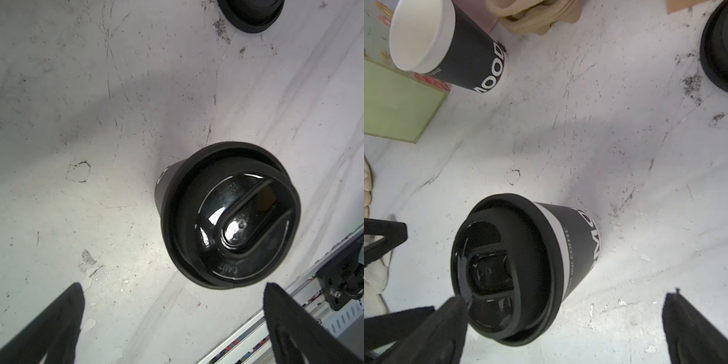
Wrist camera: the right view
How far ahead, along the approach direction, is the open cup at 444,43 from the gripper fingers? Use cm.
About 20.1 cm along the axis.
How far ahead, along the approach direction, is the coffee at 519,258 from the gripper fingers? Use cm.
About 3.8 cm along the axis.
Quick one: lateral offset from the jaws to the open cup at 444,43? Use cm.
11.1 cm left, approximately.
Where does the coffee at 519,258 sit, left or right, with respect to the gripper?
The coffee at 519,258? left.
